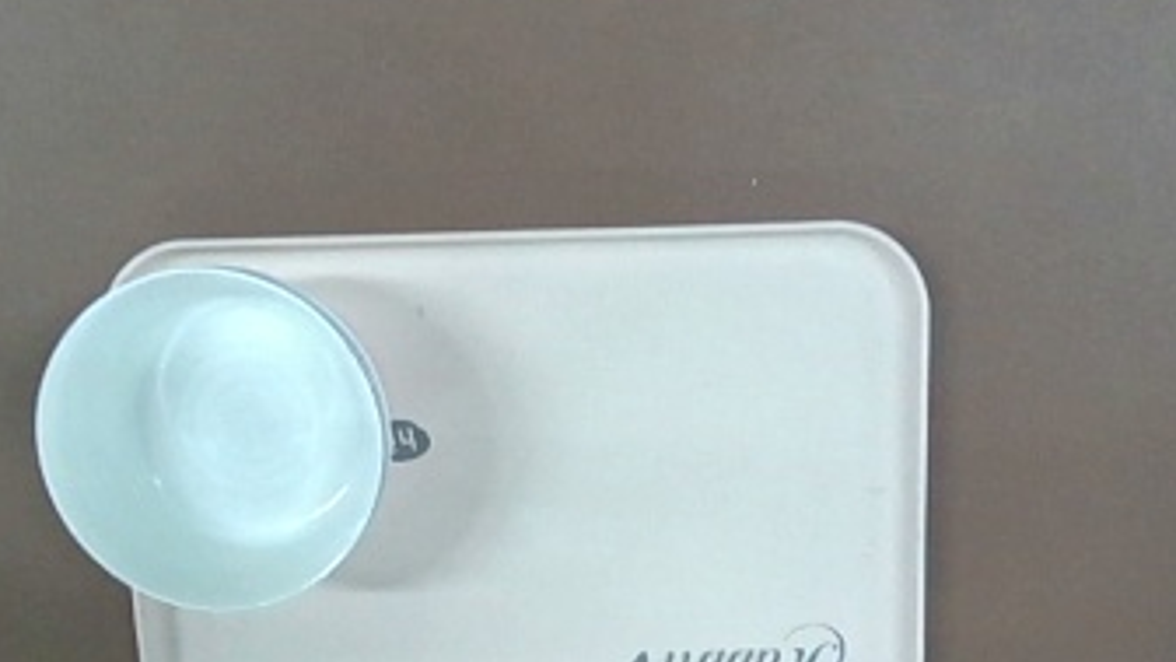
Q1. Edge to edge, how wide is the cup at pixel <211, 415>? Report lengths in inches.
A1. The cup at pixel <211, 415>: about 4.7 in.

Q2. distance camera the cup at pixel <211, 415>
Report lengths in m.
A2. The camera is 0.503 m from the cup at pixel <211, 415>.

